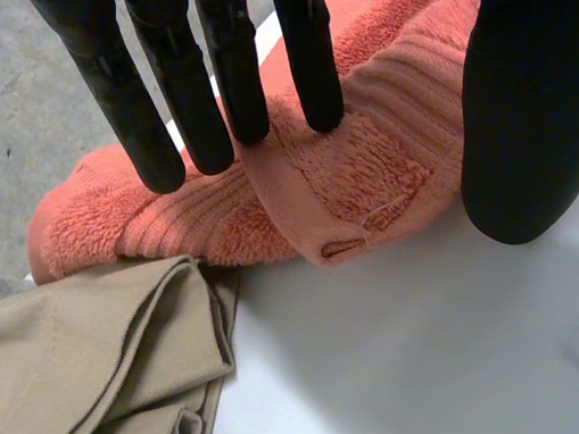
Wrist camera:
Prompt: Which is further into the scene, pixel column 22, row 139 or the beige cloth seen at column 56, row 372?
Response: pixel column 22, row 139

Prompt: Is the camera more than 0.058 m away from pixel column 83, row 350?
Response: yes

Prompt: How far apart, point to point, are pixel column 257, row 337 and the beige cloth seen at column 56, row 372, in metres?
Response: 0.061 m

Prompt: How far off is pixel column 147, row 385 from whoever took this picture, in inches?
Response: 5.1 in

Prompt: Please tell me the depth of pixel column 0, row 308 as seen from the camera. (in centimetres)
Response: 16.0 cm

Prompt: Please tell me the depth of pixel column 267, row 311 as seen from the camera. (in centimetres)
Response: 14.3 cm

